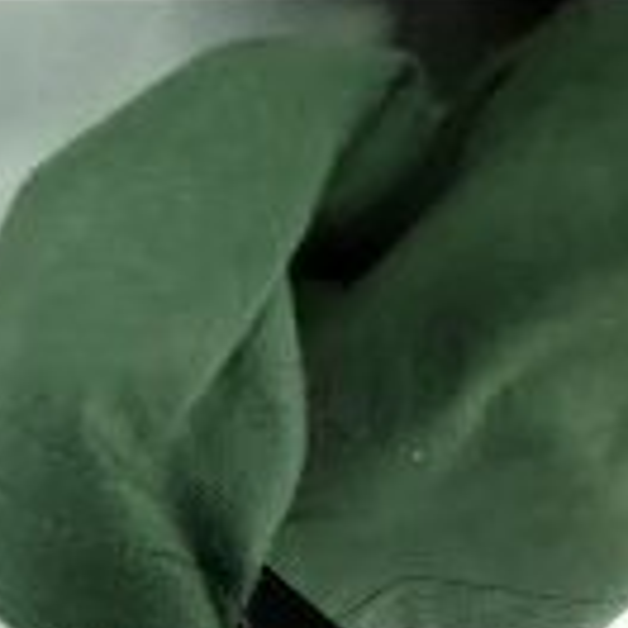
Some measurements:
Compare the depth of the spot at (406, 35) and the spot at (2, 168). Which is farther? It would be the spot at (406, 35).
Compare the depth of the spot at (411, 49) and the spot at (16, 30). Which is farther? It would be the spot at (411, 49).
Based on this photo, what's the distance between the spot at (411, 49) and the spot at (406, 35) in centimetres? approx 0.3 centimetres
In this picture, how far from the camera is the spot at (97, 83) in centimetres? It's 15.9 centimetres away.
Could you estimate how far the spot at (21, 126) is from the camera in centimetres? The spot at (21, 126) sits about 15.3 centimetres away.
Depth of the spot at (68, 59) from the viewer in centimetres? Approximately 15.5 centimetres.
